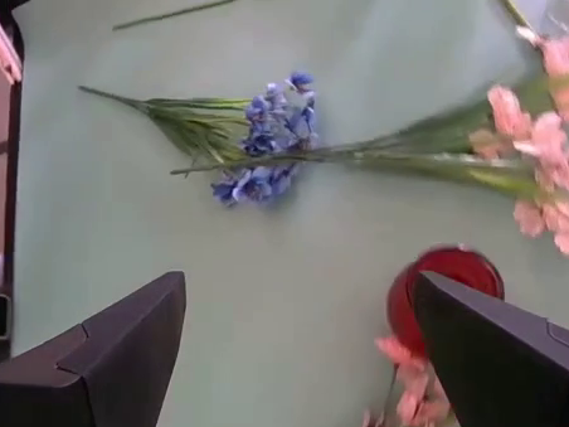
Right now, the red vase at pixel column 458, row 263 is 0.119m from the gripper tips.
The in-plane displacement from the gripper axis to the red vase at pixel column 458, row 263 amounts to 0.080m right and 0.031m down.
